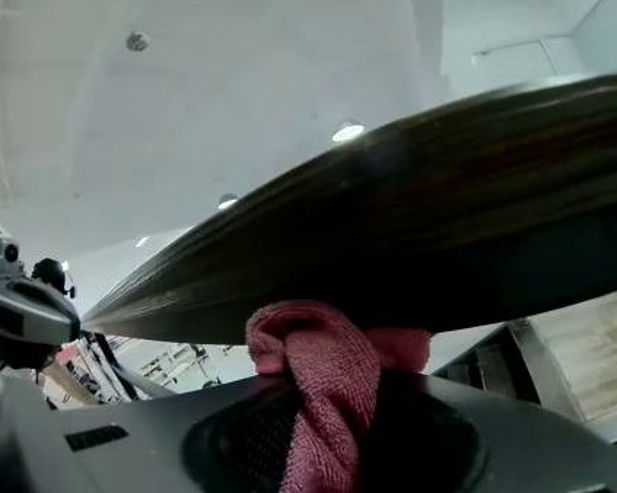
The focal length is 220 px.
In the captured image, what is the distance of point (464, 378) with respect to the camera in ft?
4.06

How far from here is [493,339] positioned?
1208 millimetres

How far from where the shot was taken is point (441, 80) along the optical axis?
2047mm

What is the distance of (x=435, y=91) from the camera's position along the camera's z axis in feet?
7.55

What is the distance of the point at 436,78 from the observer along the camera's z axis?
2.03 m
